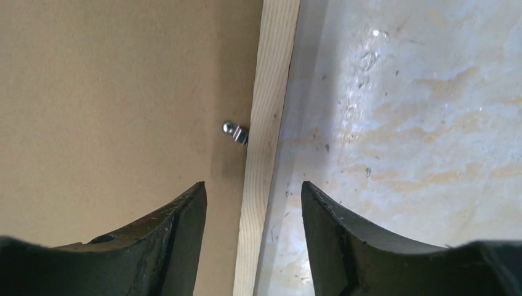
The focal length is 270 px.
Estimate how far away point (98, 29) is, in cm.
13.1
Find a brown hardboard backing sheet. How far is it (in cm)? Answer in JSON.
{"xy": [127, 72], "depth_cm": 14.0}
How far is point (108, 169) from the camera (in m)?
0.17
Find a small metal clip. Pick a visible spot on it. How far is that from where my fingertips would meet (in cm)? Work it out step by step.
Where the fingertips would meet: pixel (254, 186), depth: about 14.9 cm
Small metal clip: pixel (232, 129), depth: about 15.0 cm
Ahead = object depth - fingertip depth = 15.0 - 14.9 = 0.1 cm
Right of the fingertips: about -1.2 cm
Down from the fingertips: about -3.2 cm
Straight-line distance = sqrt(ahead^2 + right^2 + down^2) = sqrt(0.1^2 + (-1.2)^2 + (-3.2)^2) = 3.4 cm
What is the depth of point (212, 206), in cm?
17.9
